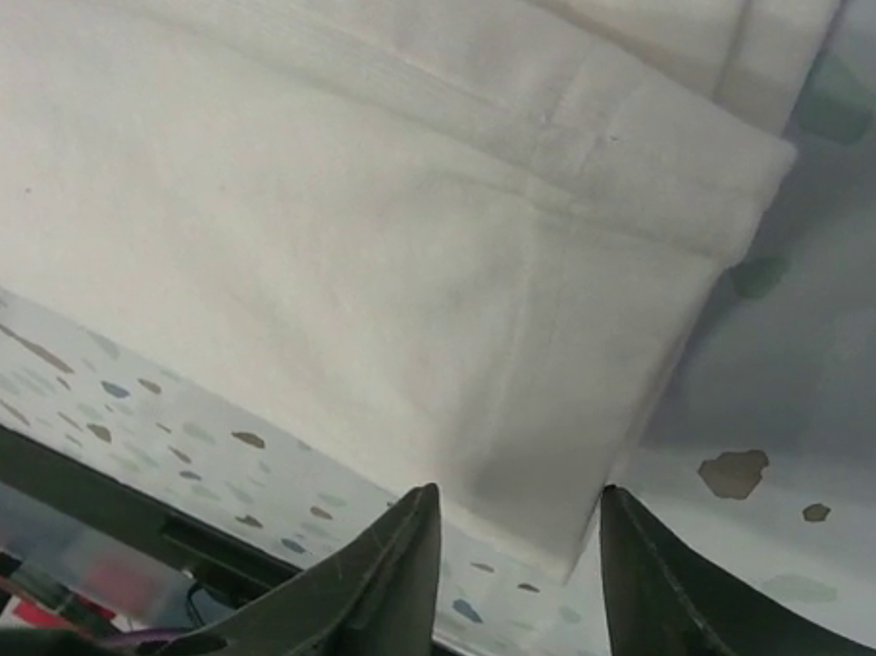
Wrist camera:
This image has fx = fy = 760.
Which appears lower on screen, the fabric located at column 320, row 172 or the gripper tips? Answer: The gripper tips.
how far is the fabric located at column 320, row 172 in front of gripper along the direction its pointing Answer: ~2.3 cm.
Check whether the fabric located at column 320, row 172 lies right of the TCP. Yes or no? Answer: No.
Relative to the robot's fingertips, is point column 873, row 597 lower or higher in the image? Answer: Lower.
